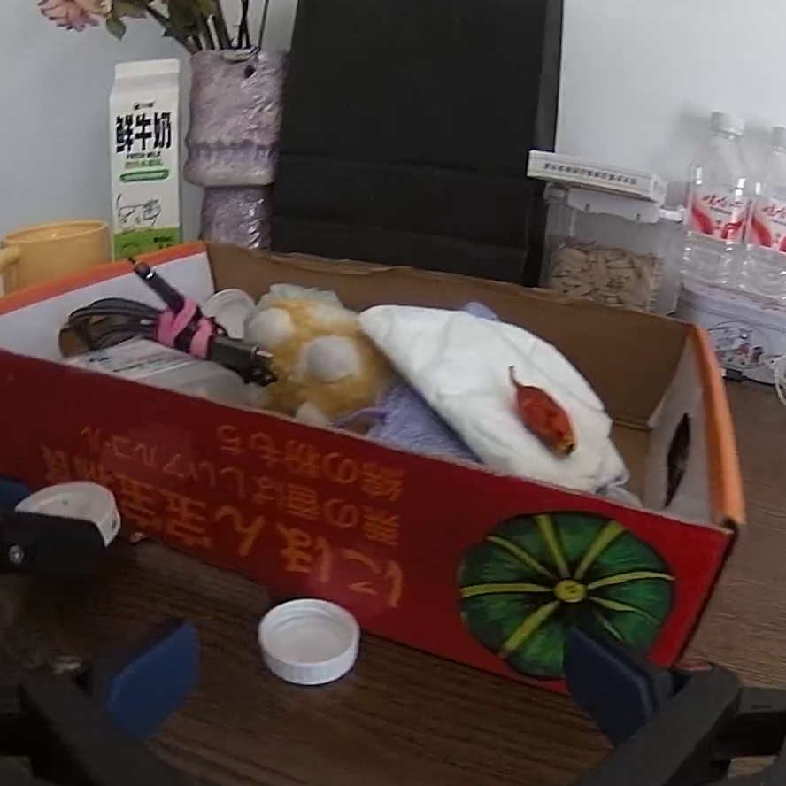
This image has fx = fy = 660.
Teleop here, how wide is the white cap near 309,640 so I can set the jaws? A rough figure will do. Don't use digits. Answer: Thirty millimetres.
How far does the yellow ceramic mug near 47,258 sit from the black paper bag near 419,117? A rough figure will do. Don't use digits. Answer: Three hundred thirty-eight millimetres.
Measure how far the white cap near 309,640 and the white milk carton near 146,166 are from each other. A rough figure will do. Don't use digits. Answer: Five hundred seventy-seven millimetres.
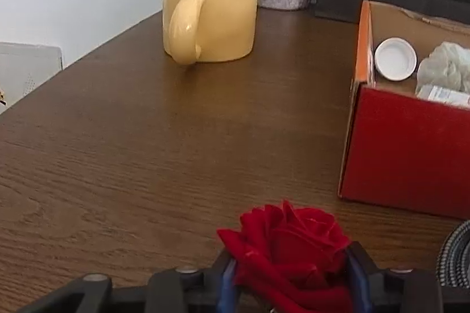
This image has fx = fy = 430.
Teleop here, how wide is the white lid near 394,58 so I can set the jaws? A rough figure will do. Don't use digits. Answer: Forty-three millimetres.
How far does the white lid near 394,58 sit from the yellow mug near 210,23? A rough figure will do. Don't use digits. Answer: One hundred seventy-six millimetres.
Measure how far the brown table near 99,165 and the pale blue-green puff near 449,66 are from each other. A rough figure will do. Don't use digits. Answer: Two hundred eighty-seven millimetres.
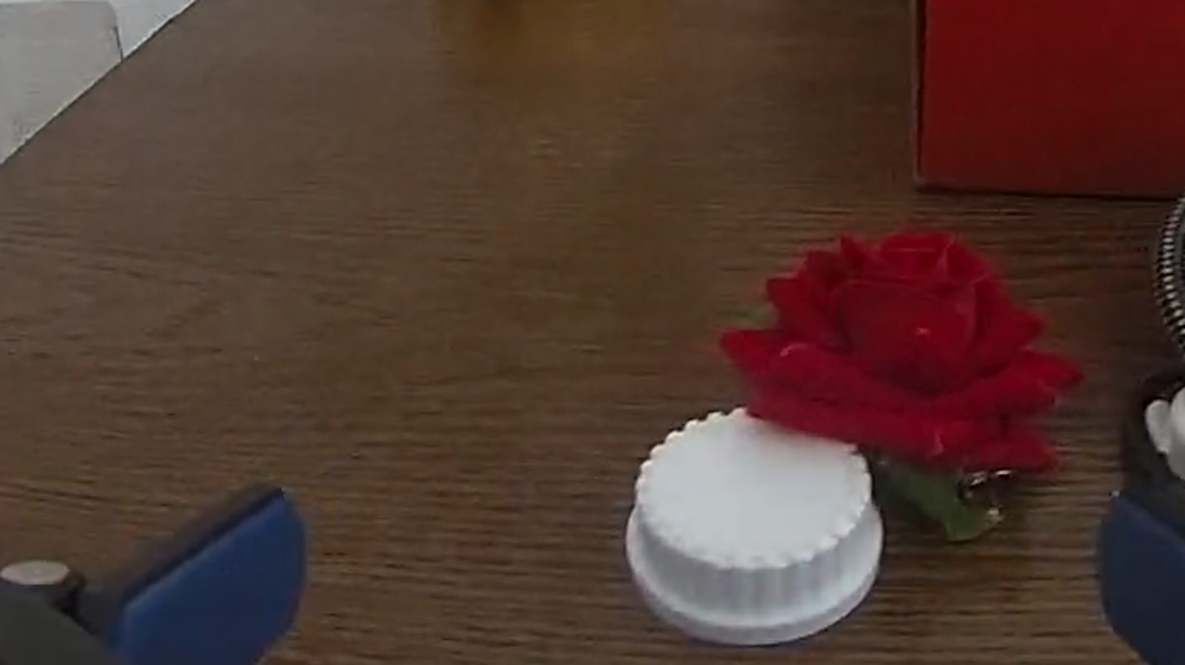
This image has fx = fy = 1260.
How far does the red rose near 900,340 sit from the desk near 310,245? A rough figure will do. Don't use digits. Answer: One hundred fifty-eight millimetres.
